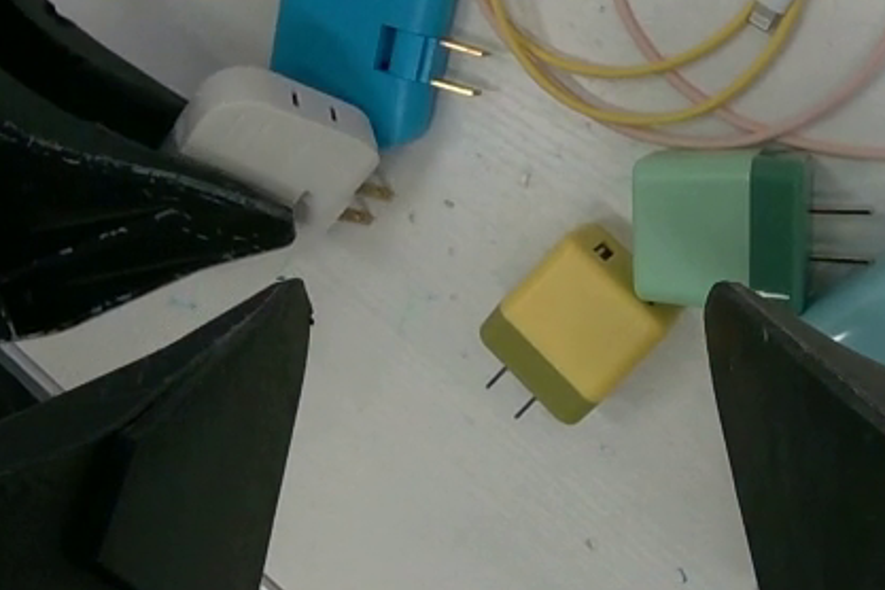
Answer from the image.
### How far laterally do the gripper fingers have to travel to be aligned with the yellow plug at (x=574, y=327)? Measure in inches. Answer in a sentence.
It comes to 0.7 inches right.

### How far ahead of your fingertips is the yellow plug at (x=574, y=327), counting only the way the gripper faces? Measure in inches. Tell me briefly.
1.7 inches along the approach axis.

